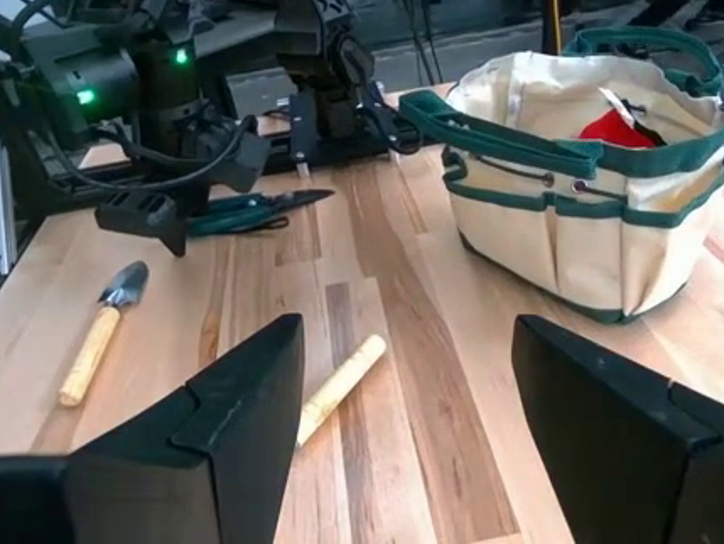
Q1. To tow the bag at (583,212) toward the nearer side edge of the picture, do you pull it right?
A1. Yes.

Q2. Scanning this photo from bottom to top, which do you reach first, the wooden-handled trowel or the handle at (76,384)?
A2. The handle.

